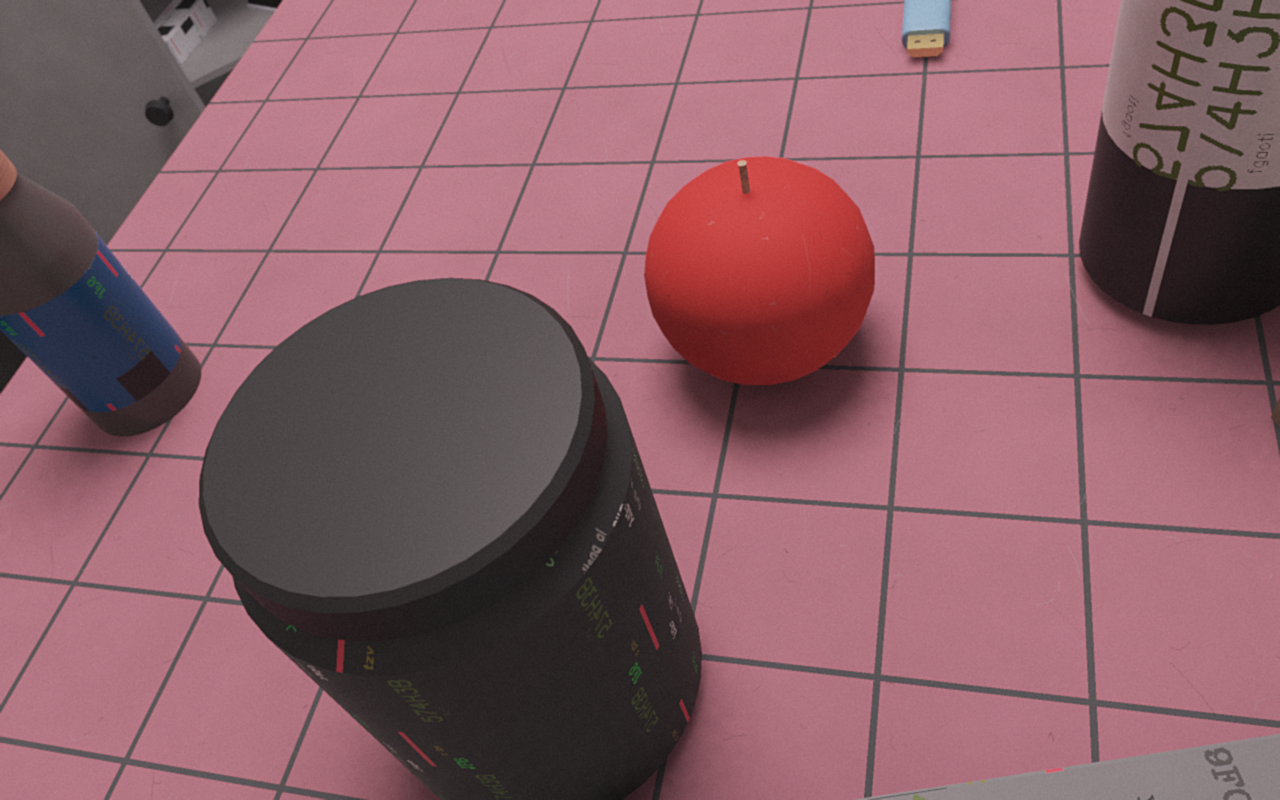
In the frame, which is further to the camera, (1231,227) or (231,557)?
(1231,227)

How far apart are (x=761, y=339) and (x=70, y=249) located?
0.725ft

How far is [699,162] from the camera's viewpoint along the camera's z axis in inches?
16.32

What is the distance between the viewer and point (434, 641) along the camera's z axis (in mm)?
186

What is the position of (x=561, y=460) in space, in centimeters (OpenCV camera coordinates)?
(-1.4, 1.1, 18.4)

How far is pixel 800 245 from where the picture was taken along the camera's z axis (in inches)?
11.43

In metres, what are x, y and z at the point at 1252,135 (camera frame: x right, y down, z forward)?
(0.152, -0.066, 0.259)

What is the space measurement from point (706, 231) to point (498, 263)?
128 mm

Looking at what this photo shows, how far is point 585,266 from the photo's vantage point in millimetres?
390

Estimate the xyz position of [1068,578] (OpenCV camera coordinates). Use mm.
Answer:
(114, 48, 277)

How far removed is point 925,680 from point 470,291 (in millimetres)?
153

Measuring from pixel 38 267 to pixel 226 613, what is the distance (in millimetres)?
123

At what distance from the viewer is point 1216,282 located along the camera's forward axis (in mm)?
298

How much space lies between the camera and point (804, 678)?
0.901 feet

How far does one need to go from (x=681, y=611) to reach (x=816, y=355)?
9.5 cm

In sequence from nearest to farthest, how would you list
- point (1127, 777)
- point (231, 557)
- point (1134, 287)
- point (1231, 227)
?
point (231, 557) < point (1127, 777) < point (1231, 227) < point (1134, 287)

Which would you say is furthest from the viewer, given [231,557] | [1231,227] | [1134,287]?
[1134,287]

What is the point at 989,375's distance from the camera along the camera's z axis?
0.323 metres

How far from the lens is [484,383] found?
199mm

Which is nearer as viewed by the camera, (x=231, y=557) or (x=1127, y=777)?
(x=231, y=557)

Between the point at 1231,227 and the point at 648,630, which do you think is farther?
the point at 1231,227

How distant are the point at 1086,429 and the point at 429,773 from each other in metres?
0.206

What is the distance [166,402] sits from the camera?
0.379 metres
